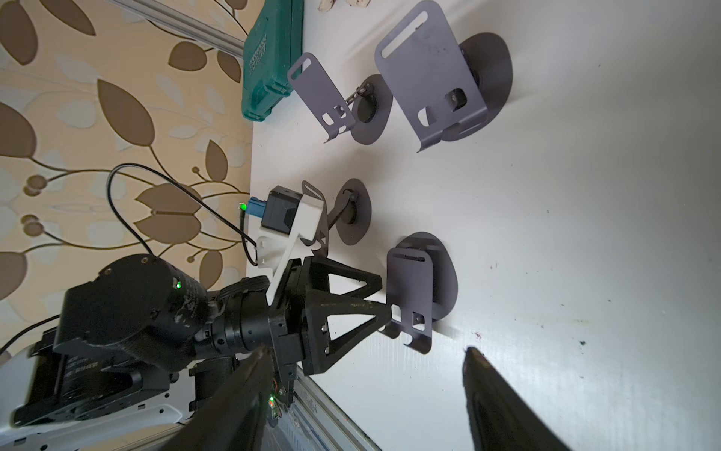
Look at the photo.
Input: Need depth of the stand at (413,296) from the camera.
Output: approximately 9.6 inches
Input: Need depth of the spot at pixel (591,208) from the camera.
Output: approximately 6.3 inches
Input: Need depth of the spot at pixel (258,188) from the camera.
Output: approximately 27.1 inches
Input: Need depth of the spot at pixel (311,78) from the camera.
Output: approximately 10.7 inches
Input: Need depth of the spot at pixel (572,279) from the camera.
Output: approximately 6.6 inches
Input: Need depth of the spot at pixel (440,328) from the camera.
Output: approximately 9.4 inches
